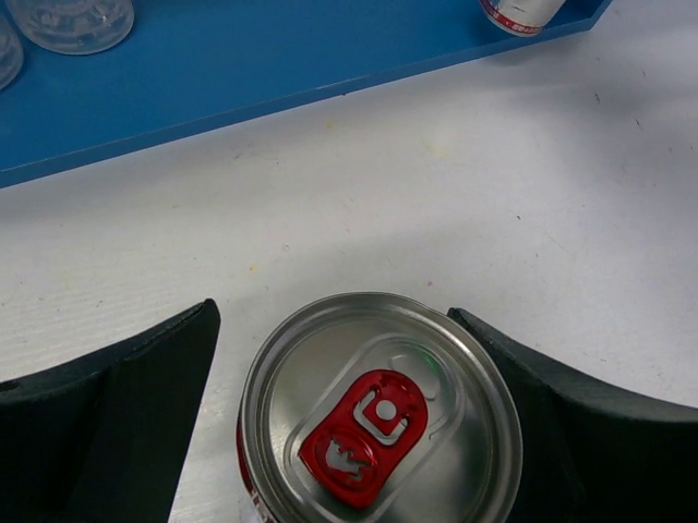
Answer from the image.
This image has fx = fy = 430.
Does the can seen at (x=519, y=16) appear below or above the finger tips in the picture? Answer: above
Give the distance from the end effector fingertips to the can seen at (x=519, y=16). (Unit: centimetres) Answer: 25.5
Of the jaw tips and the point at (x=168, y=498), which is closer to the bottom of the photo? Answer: the point at (x=168, y=498)
